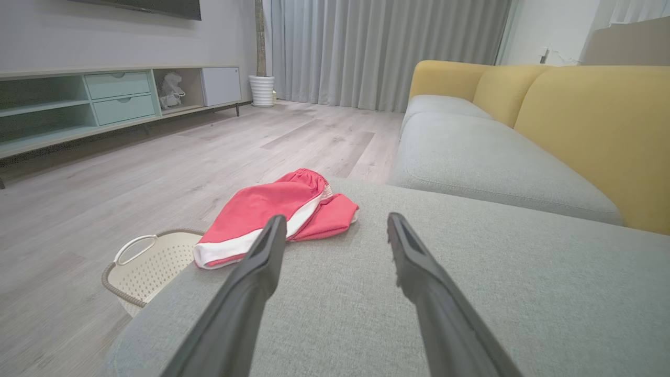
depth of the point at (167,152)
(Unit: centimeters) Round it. about 167 centimeters
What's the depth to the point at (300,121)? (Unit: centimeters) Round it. about 273 centimeters
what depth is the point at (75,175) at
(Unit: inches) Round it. about 52 inches
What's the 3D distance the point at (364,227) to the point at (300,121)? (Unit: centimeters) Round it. about 255 centimeters
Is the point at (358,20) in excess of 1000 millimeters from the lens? yep
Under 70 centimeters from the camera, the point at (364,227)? yep
